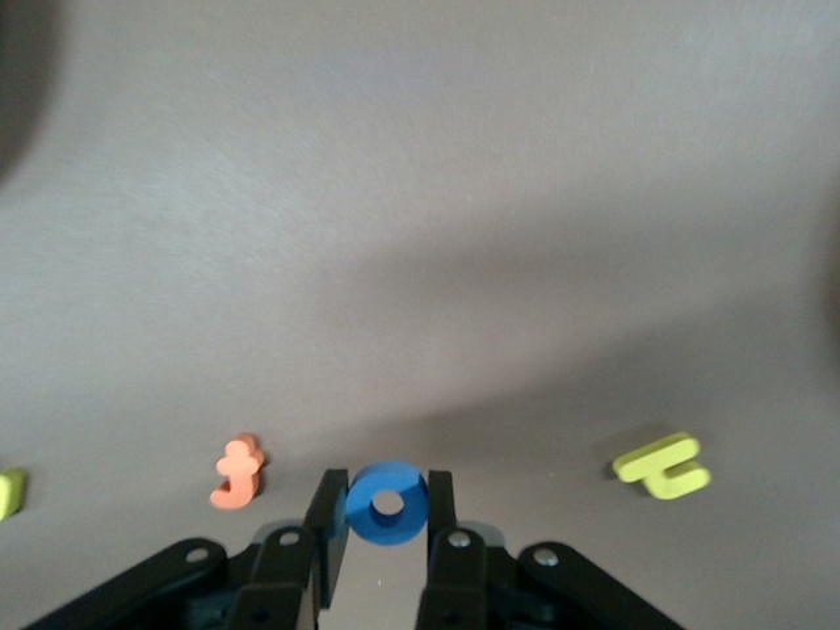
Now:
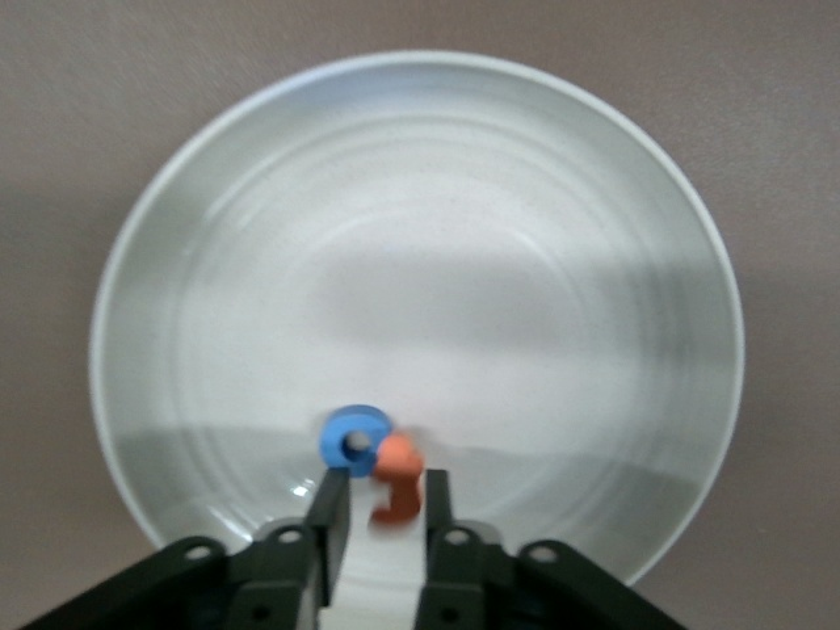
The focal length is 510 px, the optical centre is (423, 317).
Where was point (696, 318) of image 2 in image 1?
out of view
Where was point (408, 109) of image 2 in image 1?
out of view
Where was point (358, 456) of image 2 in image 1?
moved
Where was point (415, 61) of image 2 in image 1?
out of view
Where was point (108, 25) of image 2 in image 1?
[806, 59]
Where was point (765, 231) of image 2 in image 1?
out of view
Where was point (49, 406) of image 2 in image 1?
[799, 386]
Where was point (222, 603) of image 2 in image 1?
on the gripper
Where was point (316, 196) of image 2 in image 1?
out of view
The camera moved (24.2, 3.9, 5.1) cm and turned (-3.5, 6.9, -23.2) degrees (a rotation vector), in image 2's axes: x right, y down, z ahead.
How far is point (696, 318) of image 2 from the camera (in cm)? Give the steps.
Match in image 1: out of view, so can't triangulate
Depth by eye ≈ 16.0 cm
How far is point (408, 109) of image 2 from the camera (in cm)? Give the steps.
Match in image 1: out of view, so can't triangulate
Depth by eye ≈ 14.6 cm
